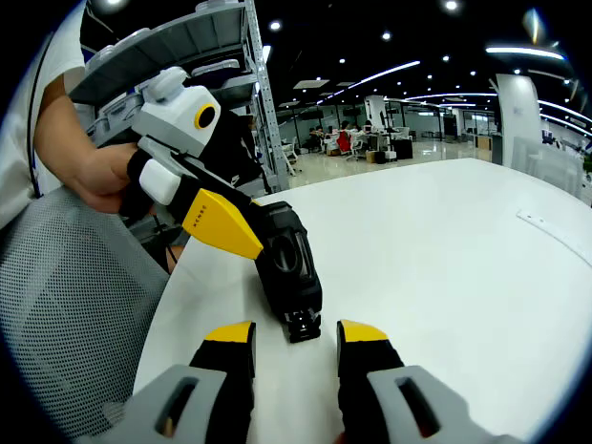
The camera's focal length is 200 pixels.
Estimate the camera's range to pixel (409, 106).
Answer: 4819 millimetres.
Say how far pixel (230, 223) is from pixel (229, 63).
Answer: 1289 millimetres.
Which one's nearer, pixel (366, 95) or pixel (216, 117)?
Answer: Pixel (216, 117).
